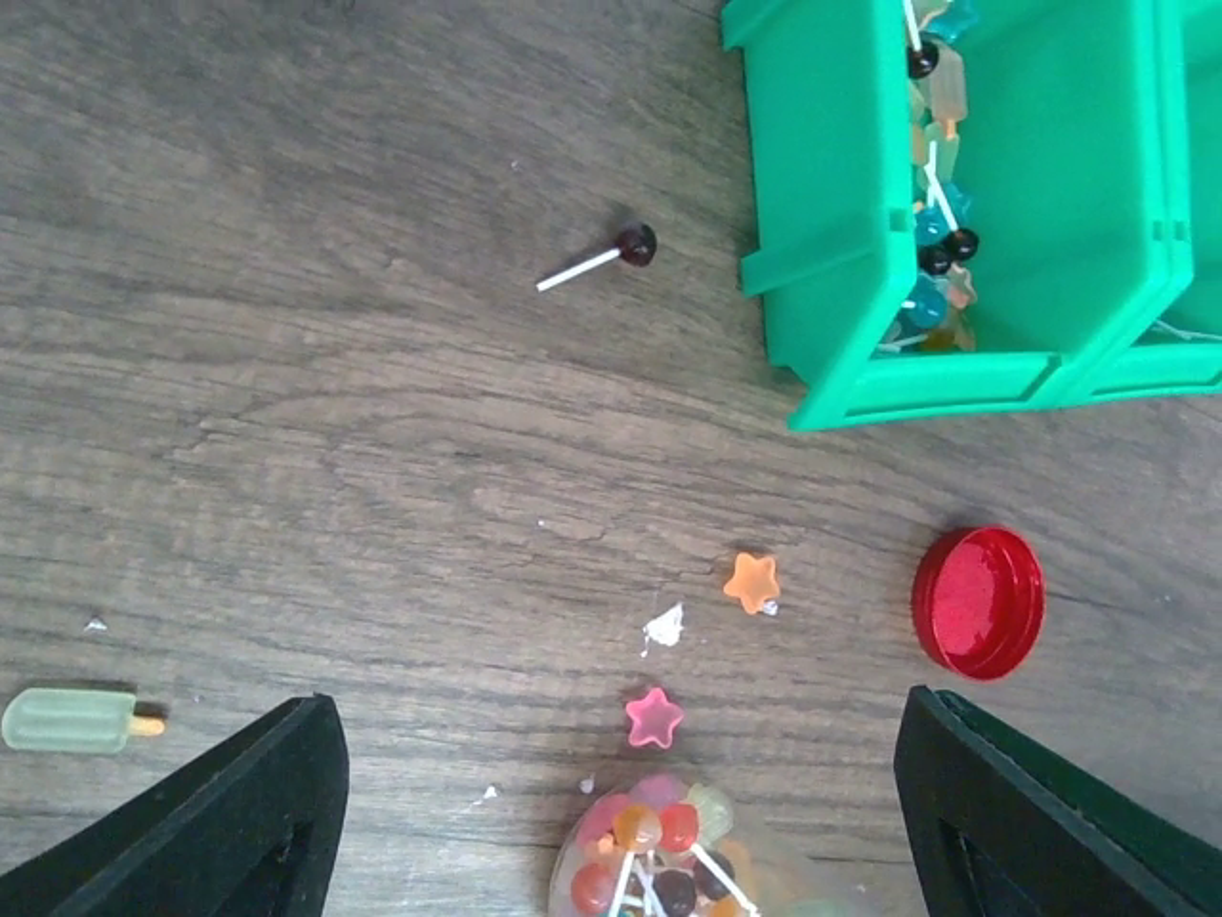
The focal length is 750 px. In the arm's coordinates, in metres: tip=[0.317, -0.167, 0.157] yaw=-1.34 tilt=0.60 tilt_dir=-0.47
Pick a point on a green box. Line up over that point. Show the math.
Green box: at (1075, 138)
Where the gripper would land: (431, 584)
Offset right in the image: about 0.219 m
Offset up in the image: about 0.152 m
Image right, in the arm's axes = (cos(yaw), sin(yaw)) = (cos(-1.34), sin(-1.34)) = (0.229, -0.973)
Image up, in the arm's axes = (-sin(yaw), cos(yaw)) = (0.973, 0.229)
Move = offset right * image right + offset up * image up = 0.219 * (0.229, -0.973) + 0.152 * (0.973, 0.229) = (0.198, -0.178) m
Goal = tip + move = (0.317, -0.167) + (0.198, -0.178) = (0.515, -0.345) m
Distance to move = sqrt(0.198^2 + (-0.178)^2) = 0.266 m
Already lined up (within 0.02 m)? 0.266 >= 0.02, so no
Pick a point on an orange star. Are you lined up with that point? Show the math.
Orange star: at (753, 583)
Where the gripper would land: (431, 584)
Offset right in the image: about 0.115 m
Offset up in the image: about -0.006 m
Image right, in the arm's axes = (cos(yaw), sin(yaw)) = (cos(-1.34), sin(-1.34)) = (0.229, -0.973)
Image up, in the arm's axes = (-sin(yaw), cos(yaw)) = (0.973, 0.229)
Move = offset right * image right + offset up * image up = 0.115 * (0.229, -0.973) + (-0.006) * (0.973, 0.229) = (0.020, -0.113) m
Goal = tip + move = (0.317, -0.167) + (0.020, -0.113) = (0.337, -0.280) m
Distance to move = sqrt(0.020^2 + (-0.113)^2) = 0.115 m
Lined up (within 0.02 m)? 0.115 >= 0.02, so no
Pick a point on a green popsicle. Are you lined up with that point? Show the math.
Green popsicle: at (79, 721)
Where the gripper would land: (431, 584)
Offset right in the image: about -0.092 m
Offset up in the image: about -0.030 m
Image right, in the arm's axes = (cos(yaw), sin(yaw)) = (cos(-1.34), sin(-1.34)) = (0.229, -0.973)
Image up, in the arm's axes = (-sin(yaw), cos(yaw)) = (0.973, 0.229)
Move = offset right * image right + offset up * image up = -0.092 * (0.229, -0.973) + (-0.030) * (0.973, 0.229) = (-0.050, 0.083) m
Goal = tip + move = (0.317, -0.167) + (-0.050, 0.083) = (0.267, -0.084) m
Distance to move = sqrt((-0.050)^2 + 0.083^2) = 0.097 m
Lined up (within 0.02 m)? 0.097 >= 0.02, so no
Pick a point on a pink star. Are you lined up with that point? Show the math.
Pink star: at (655, 717)
Where the gripper would land: (431, 584)
Offset right in the image: about 0.075 m
Offset up in the image: about -0.051 m
Image right, in the arm's axes = (cos(yaw), sin(yaw)) = (cos(-1.34), sin(-1.34)) = (0.229, -0.973)
Image up, in the arm's axes = (-sin(yaw), cos(yaw)) = (0.973, 0.229)
Move = offset right * image right + offset up * image up = 0.075 * (0.229, -0.973) + (-0.051) * (0.973, 0.229) = (-0.032, -0.085) m
Goal = tip + move = (0.317, -0.167) + (-0.032, -0.085) = (0.285, -0.252) m
Distance to move = sqrt((-0.032)^2 + (-0.085)^2) = 0.091 m
Lined up (within 0.02 m)? 0.091 >= 0.02, so no
